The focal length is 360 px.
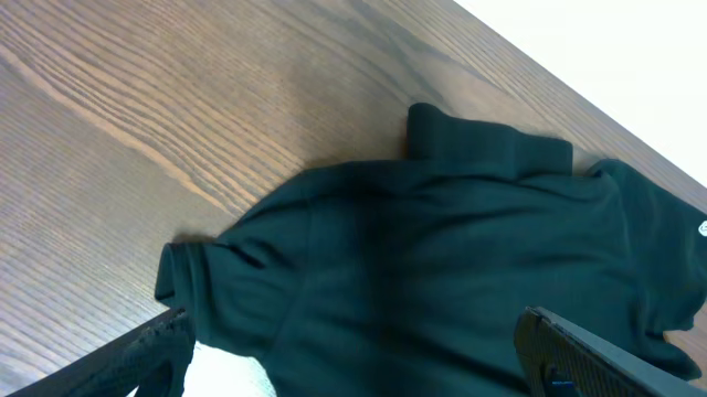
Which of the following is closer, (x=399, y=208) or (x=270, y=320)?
(x=270, y=320)

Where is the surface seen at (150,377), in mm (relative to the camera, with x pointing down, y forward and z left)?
(40, 79, 45)

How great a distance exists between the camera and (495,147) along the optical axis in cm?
39.4

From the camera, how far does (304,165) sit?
34.9 centimetres

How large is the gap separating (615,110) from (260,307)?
46.9 centimetres

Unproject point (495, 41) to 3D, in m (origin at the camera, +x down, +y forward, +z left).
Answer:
(-0.190, 0.429, -0.168)

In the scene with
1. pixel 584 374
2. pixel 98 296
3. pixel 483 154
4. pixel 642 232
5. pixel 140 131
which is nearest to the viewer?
pixel 584 374

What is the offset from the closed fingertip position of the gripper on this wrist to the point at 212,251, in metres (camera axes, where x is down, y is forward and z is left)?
(0.013, 0.216, 0.124)

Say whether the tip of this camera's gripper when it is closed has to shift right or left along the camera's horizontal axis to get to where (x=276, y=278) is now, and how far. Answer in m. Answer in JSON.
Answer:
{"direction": "left", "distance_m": 0.070}

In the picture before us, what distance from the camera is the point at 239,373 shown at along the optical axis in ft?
0.997

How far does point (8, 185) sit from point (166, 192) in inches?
4.70

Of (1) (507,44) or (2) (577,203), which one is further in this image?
(1) (507,44)

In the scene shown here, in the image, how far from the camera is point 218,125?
33.8cm

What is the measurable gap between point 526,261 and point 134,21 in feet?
1.504

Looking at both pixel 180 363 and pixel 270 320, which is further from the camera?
pixel 270 320

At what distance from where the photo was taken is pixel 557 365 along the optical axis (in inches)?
3.10

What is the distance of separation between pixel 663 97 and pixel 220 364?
52.6 cm

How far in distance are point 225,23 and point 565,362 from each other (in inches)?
15.50

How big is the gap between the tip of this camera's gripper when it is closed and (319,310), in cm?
24.1

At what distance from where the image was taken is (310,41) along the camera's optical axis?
37.5cm

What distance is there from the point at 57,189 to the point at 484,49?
0.455 m

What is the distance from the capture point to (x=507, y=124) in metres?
0.411

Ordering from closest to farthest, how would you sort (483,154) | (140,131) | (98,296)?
(98,296), (140,131), (483,154)

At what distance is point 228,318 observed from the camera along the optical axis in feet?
0.998

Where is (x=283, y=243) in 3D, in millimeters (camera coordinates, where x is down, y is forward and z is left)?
(40, 326, 66)

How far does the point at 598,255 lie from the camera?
1.299 feet

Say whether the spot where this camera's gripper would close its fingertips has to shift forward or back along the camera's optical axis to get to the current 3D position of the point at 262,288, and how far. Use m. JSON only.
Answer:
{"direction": "forward", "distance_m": 0.220}
